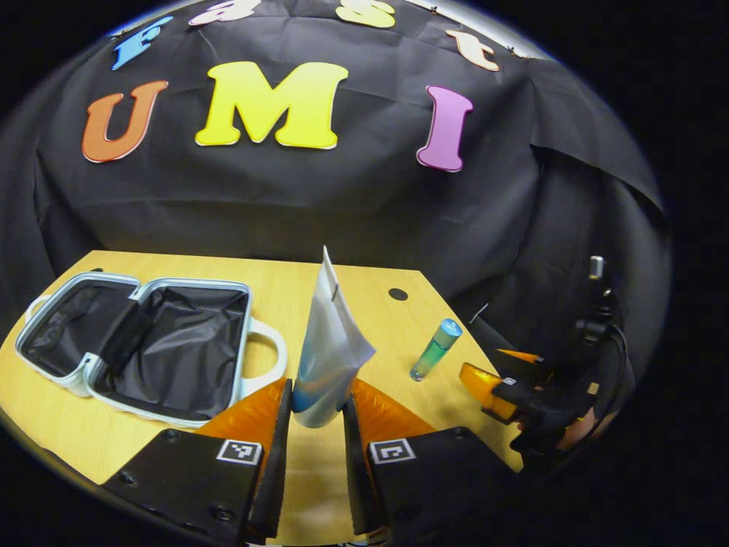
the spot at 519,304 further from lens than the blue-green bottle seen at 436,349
yes

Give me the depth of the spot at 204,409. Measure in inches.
around 8.4 inches

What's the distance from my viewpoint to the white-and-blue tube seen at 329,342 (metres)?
around 0.088 metres

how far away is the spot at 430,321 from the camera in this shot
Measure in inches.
around 21.3 inches

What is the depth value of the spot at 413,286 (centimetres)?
around 66.1 centimetres

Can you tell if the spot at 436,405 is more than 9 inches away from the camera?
yes

